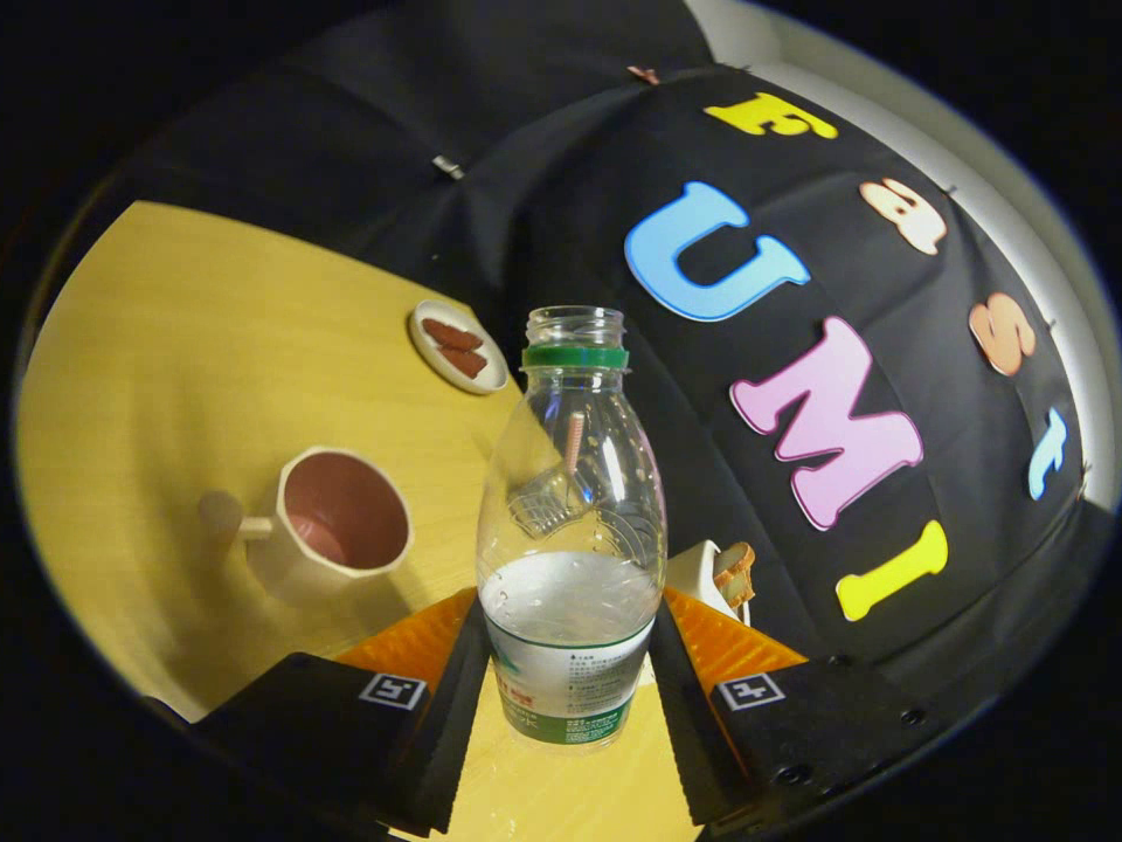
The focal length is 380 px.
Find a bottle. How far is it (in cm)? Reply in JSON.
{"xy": [572, 530], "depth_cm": 10.0}
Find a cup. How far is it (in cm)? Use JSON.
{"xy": [323, 563], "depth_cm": 13.2}
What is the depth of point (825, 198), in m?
0.545
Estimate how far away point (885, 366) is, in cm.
54.0
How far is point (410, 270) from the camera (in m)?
0.932
